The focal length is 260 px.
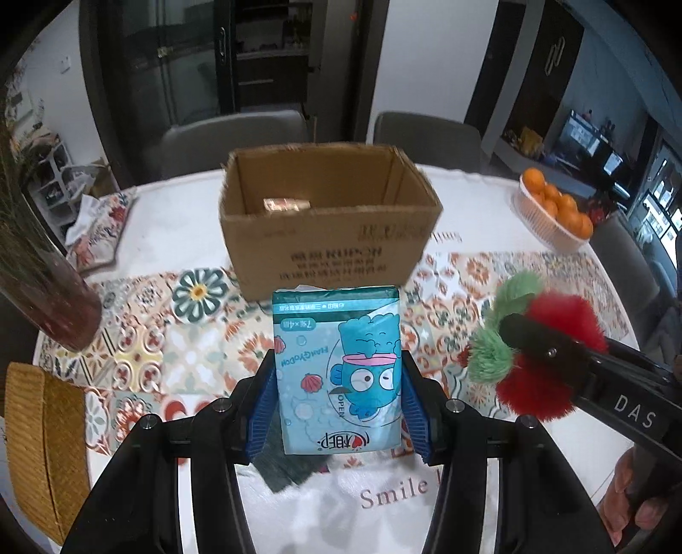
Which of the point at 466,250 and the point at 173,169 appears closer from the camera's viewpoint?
the point at 466,250

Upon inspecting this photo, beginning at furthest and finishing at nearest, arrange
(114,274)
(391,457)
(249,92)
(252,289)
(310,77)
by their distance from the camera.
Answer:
(249,92)
(310,77)
(114,274)
(252,289)
(391,457)

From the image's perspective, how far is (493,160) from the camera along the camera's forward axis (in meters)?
2.21

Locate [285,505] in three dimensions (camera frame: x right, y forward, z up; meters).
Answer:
(-0.057, 0.211, -0.236)

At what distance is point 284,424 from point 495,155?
9.970 feet

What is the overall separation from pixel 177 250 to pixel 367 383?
41.6 centimetres

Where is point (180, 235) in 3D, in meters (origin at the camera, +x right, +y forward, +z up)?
(-0.281, 0.402, 0.097)

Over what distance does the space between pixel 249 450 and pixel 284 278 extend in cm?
25.4

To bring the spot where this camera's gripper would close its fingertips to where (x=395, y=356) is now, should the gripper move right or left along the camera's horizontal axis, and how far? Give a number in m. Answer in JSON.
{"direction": "right", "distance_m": 0.023}

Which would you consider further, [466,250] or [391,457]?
[466,250]

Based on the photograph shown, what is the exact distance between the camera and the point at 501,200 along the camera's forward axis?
573mm

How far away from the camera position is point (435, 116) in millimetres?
1183

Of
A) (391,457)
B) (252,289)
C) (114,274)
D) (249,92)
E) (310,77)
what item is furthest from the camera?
(249,92)

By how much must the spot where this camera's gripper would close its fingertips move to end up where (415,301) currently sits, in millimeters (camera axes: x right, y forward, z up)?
(113, 240, 19)

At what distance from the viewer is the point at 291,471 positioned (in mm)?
176

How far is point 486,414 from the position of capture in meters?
0.28

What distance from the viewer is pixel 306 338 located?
0.10 m

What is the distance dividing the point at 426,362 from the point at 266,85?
3.28 m

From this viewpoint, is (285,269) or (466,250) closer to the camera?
(285,269)

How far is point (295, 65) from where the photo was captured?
2.12 meters

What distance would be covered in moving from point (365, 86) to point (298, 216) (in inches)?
49.23

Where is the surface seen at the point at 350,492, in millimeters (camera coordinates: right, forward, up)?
(14, 226, -223)

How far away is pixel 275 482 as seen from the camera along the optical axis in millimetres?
168

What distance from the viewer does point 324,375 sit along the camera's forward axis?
3.80 inches

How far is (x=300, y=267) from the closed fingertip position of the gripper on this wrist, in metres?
0.18

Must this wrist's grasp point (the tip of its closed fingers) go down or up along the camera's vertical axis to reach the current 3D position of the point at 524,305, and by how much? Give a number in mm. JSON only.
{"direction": "up", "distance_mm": 26}

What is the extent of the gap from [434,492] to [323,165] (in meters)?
0.45
